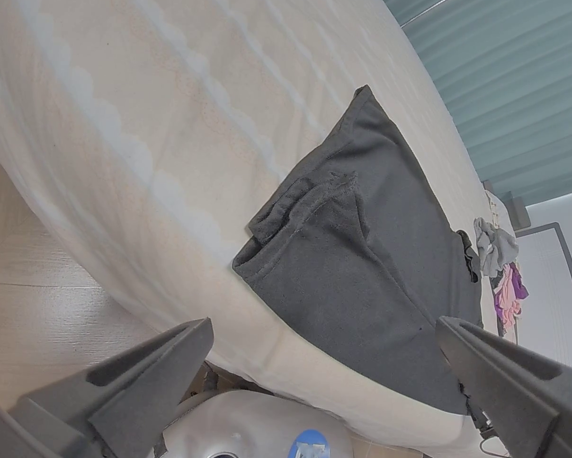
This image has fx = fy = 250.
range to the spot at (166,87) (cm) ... 14
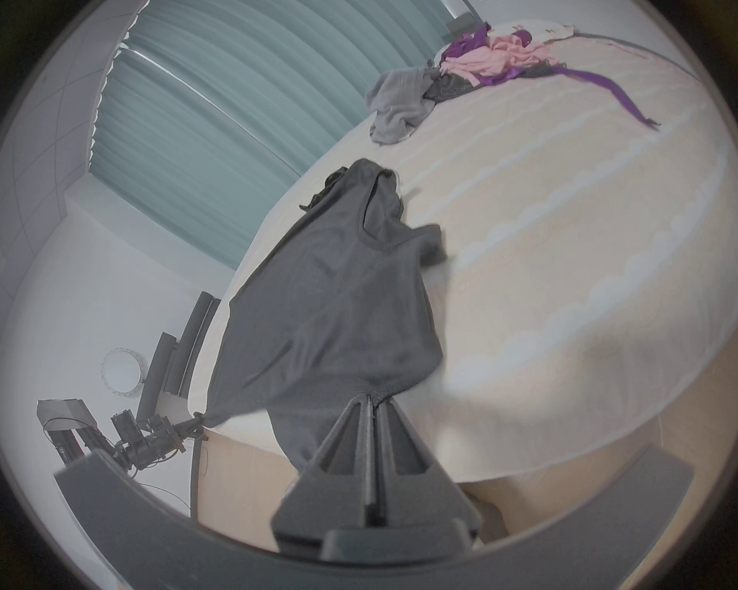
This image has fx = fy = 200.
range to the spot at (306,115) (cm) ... 111
